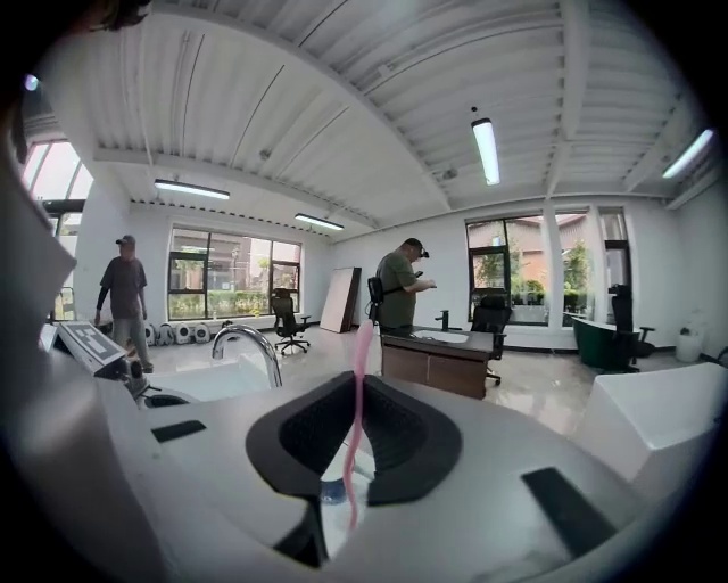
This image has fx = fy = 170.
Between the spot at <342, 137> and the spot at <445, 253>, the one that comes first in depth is the spot at <342, 137>.
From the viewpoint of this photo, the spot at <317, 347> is 288 centimeters away.
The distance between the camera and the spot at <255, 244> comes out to 374 centimeters.
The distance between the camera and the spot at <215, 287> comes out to 314 centimeters.
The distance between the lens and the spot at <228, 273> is 333 centimeters.
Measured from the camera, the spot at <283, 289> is 259 centimeters away.
